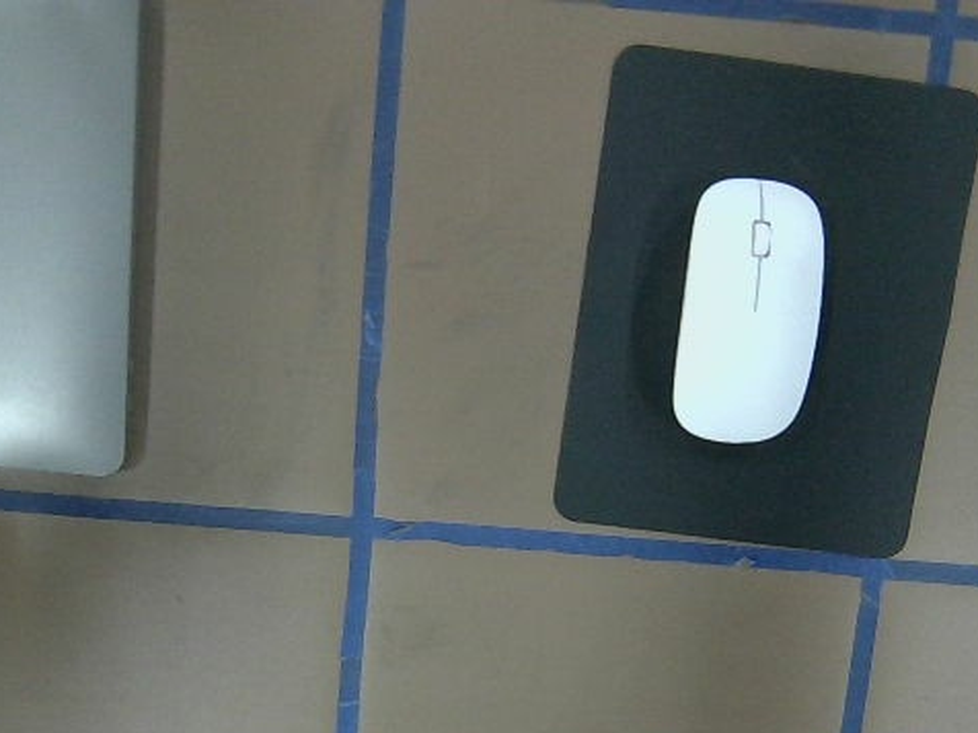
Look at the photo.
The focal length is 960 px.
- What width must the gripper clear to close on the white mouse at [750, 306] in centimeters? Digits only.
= 5.9
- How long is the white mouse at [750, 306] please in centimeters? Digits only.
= 11.1
